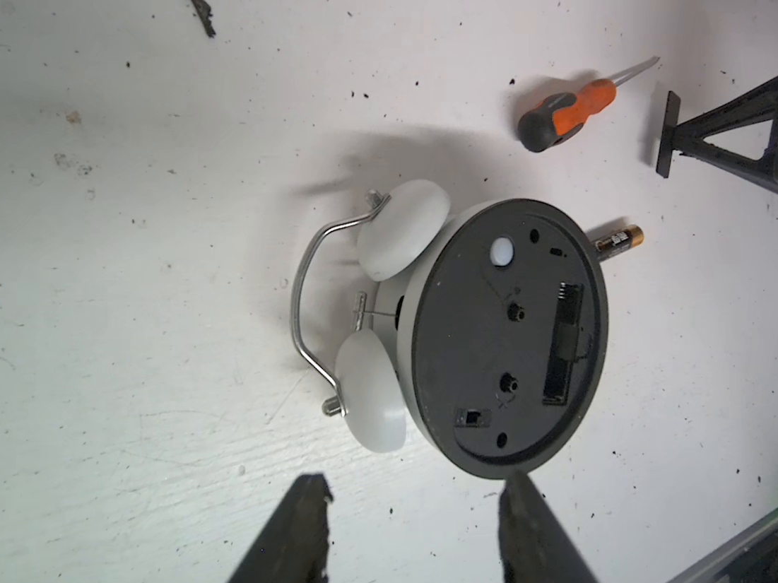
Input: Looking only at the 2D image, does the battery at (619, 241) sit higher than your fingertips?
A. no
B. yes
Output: B. yes
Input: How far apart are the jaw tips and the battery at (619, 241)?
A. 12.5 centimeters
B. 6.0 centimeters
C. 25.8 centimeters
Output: C. 25.8 centimeters
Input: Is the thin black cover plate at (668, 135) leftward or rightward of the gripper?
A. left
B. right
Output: B. right
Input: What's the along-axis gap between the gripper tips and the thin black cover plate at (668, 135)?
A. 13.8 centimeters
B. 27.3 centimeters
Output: B. 27.3 centimeters
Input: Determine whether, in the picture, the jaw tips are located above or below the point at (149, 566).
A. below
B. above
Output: B. above
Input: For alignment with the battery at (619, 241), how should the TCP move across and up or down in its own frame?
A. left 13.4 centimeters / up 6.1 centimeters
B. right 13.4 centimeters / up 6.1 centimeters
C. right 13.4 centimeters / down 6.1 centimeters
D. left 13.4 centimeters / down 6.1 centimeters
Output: C. right 13.4 centimeters / down 6.1 centimeters
